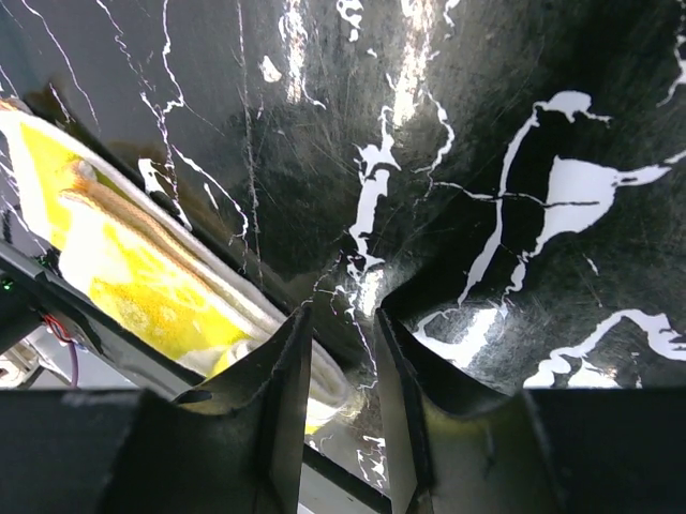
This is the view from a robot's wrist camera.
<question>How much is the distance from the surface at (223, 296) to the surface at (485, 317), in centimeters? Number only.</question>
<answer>11.0</answer>
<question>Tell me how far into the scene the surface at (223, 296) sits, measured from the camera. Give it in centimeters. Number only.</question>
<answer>18.1</answer>
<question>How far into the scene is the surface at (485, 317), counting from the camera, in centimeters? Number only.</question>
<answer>12.4</answer>
